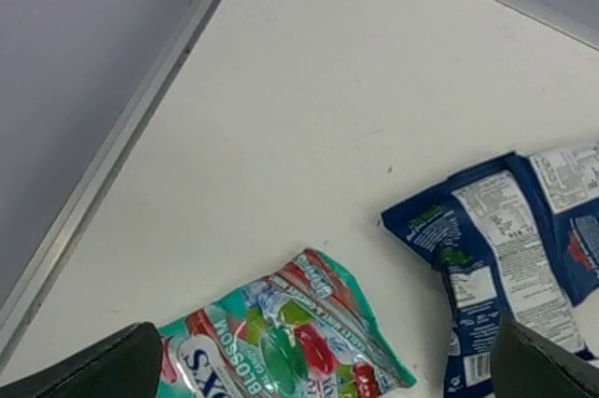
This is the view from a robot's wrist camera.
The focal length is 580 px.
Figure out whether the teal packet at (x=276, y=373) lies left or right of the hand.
left
